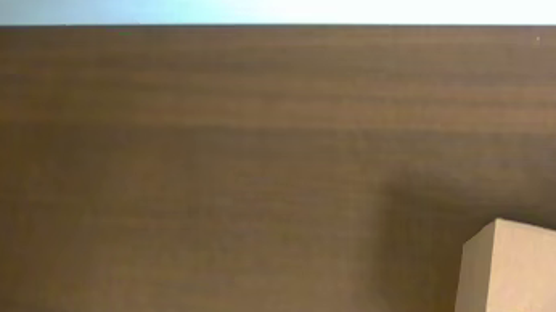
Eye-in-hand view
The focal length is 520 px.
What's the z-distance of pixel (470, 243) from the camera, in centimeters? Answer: 53.6 centimeters.
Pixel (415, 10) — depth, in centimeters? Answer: 66.0 centimeters.
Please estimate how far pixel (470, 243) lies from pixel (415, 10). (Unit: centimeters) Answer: 29.6 centimeters.
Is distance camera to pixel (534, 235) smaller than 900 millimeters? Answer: Yes.
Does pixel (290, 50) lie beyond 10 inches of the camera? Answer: Yes.
